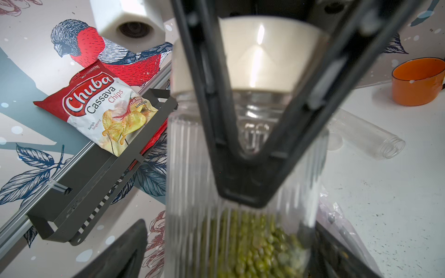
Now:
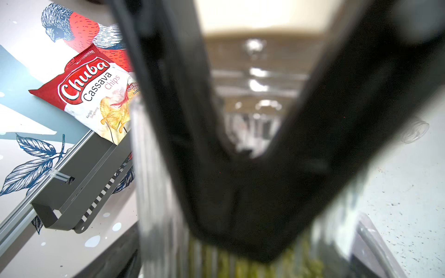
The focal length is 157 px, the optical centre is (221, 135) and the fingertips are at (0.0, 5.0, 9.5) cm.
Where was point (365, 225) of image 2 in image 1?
[347, 229]
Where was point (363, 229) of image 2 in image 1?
[345, 233]
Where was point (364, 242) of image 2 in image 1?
[347, 244]
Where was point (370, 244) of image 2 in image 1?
[350, 245]
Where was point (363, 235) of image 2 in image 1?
[346, 237]
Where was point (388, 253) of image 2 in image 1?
[367, 254]
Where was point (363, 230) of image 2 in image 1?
[346, 233]
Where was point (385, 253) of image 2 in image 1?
[364, 253]
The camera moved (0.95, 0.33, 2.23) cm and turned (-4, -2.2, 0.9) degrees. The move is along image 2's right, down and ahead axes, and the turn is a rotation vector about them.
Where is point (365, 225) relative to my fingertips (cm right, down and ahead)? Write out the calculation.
Same point in image 1: (347, 229)
Lens distortion: small
Without the rotation = (347, 229) rotated by (4, 2.2, -0.9) degrees = (353, 215)
Parallax in x = 353 - 365 = -12 px
Pixels from centre = 353 - 221 = 132 px
Depth = (focal length * move right - pixels from centre * move ahead) / parallax = (157 * 0.95 - 132 * 2.23) / (-12) = (149.15 - 294.36) / (-12) = -145.21 / (-12) = 12.1 cm
Right of the camera: about 11.2 cm
Down from the camera: about 6.5 cm
From the fingertips = (right, down, depth) - fingertips = (11.2, 6.5, 12.1) - (0.0, 5.0, 9.5) = (11.2, 1.5, 2.6) cm
Would the fingertips close on that exact spot? no
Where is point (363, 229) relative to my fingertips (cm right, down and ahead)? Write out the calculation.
Same point in image 1: (345, 233)
Lens distortion: small
Without the rotation = (345, 233) rotated by (4, 2.2, -0.9) degrees = (351, 219)
Parallax in x = 351 - 363 = -12 px
Pixels from centre = 351 - 221 = 130 px
Depth = (focal length * move right - pixels from centre * move ahead) / parallax = (157 * 0.95 - 130 * 2.23) / (-12) = (149.15 - 289.9) / (-12) = -140.75 / (-12) = 11.7 cm
Right of the camera: about 10.6 cm
Down from the camera: about 6.6 cm
From the fingertips = (right, down, depth) - fingertips = (10.6, 6.6, 11.7) - (0.0, 5.0, 9.5) = (10.6, 1.6, 2.2) cm
Would the fingertips close on that exact spot? no
